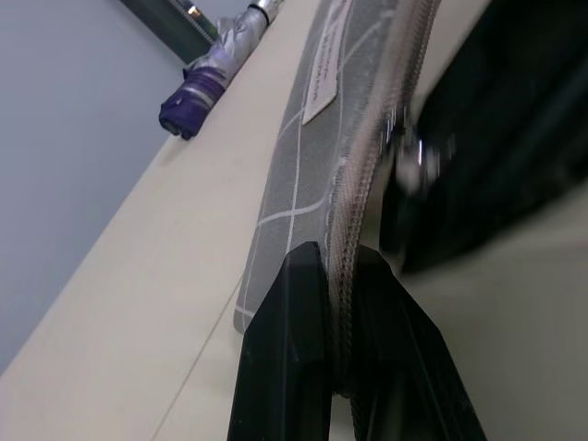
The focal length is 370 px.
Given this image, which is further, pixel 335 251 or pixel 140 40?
pixel 140 40

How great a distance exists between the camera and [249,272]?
6.60 inches

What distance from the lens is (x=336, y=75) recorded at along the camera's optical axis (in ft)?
0.374

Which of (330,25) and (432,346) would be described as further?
(330,25)

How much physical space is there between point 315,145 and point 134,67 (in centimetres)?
84.8

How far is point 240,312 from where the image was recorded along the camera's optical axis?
0.174m

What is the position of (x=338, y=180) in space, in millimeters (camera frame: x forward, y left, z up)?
(71, -9, 8)

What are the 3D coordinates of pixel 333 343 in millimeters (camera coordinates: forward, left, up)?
(67, -7, -23)

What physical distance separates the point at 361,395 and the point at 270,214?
0.305ft

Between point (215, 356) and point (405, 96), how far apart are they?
15.9 centimetres

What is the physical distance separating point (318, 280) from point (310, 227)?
0.143 feet

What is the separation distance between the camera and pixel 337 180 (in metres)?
0.071

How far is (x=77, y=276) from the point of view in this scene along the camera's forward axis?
0.480 metres

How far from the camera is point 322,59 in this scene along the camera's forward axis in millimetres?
131

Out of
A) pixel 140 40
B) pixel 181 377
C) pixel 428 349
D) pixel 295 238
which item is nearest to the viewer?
pixel 428 349

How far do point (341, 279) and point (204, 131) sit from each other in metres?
0.418

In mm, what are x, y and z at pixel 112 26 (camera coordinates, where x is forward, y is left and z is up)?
(788, 395, 423)

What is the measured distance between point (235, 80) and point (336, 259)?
47.1 centimetres

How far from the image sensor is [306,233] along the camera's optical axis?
4.37 inches

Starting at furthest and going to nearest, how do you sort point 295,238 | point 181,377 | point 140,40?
point 140,40 > point 181,377 > point 295,238

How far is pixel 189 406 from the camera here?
176 millimetres

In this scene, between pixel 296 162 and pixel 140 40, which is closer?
pixel 296 162

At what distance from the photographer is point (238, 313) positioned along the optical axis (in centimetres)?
17.9
